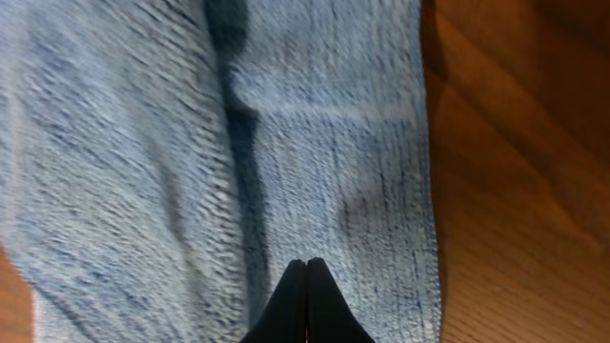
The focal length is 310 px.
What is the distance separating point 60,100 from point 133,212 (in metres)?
0.041

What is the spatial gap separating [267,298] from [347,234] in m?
0.043

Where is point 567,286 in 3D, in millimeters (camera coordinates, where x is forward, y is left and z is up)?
(120, -104, -45)

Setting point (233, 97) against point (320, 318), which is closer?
point (320, 318)

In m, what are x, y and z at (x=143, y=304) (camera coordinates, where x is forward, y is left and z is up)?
(0.114, 0.059, -0.050)

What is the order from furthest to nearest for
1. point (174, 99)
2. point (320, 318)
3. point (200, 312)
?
point (200, 312) → point (174, 99) → point (320, 318)

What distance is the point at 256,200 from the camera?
0.115 m

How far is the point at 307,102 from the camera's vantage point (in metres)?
0.096

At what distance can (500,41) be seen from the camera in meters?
0.098

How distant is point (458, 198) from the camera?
0.373 ft

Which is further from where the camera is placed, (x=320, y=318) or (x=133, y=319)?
(x=133, y=319)

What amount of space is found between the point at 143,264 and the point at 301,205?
0.197 ft

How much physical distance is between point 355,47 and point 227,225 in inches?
2.69

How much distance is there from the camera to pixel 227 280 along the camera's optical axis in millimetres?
104

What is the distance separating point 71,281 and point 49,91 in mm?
71

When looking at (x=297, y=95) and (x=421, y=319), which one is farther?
(x=421, y=319)

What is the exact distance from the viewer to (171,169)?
0.097 meters

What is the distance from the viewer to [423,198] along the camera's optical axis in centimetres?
10.9

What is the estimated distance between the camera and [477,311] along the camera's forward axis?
5.00 inches

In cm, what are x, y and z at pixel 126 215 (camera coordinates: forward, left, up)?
(10.4, 6.0, -1.5)

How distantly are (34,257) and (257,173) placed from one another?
0.291ft

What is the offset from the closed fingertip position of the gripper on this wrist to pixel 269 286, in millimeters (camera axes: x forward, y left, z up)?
(29, 13, -12)

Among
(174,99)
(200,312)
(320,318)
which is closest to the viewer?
(320,318)

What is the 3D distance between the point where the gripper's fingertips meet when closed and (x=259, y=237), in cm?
3.1

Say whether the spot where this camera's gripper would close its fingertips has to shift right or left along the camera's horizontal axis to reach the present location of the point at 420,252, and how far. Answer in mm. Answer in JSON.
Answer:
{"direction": "right", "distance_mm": 44}

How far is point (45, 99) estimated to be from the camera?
9.3cm

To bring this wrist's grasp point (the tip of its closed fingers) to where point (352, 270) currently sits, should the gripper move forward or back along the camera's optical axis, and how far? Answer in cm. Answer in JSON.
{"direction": "forward", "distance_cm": 2.2}
